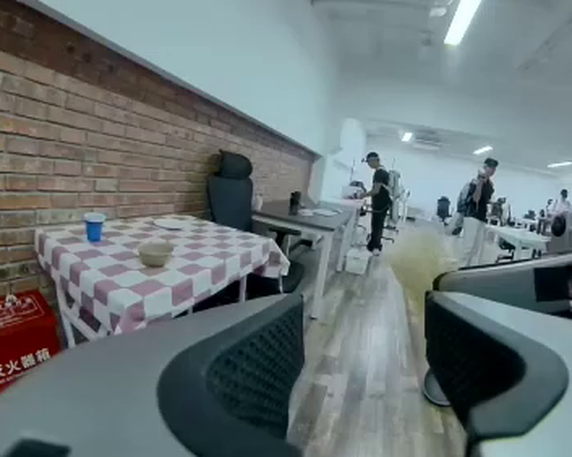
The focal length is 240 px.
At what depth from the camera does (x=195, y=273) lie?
0.823 m

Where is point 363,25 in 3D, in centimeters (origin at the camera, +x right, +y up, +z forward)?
(83.5, 258.4, 237.3)

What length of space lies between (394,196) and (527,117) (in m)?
2.689

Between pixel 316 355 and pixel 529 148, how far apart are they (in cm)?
432.4

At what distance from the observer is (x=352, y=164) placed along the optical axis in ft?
14.791

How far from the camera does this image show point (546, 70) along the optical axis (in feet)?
6.151

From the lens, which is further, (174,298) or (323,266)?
(323,266)

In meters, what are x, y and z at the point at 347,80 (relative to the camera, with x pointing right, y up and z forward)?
(0.870, 2.346, 3.377)

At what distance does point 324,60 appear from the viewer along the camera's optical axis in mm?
2684

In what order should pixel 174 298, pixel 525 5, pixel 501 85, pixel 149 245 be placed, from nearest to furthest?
1. pixel 174 298
2. pixel 149 245
3. pixel 525 5
4. pixel 501 85

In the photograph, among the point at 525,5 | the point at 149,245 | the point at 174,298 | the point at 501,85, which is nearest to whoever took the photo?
the point at 174,298

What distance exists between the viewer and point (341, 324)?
2019 millimetres

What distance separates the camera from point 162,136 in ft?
4.150

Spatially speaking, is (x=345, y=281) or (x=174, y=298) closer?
(x=174, y=298)

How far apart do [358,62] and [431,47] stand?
3.901 feet

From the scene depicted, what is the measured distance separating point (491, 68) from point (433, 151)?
2031 millimetres

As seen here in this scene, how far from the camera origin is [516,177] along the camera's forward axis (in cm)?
348.0

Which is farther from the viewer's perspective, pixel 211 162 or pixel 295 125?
pixel 295 125

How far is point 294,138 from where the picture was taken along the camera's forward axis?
248.2 centimetres

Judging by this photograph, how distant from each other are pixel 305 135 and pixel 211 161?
142.3 cm

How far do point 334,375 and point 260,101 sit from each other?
192.0 cm

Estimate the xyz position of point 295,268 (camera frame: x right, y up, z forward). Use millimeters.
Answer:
(65, -289, 1845)

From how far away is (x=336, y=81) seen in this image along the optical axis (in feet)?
11.052
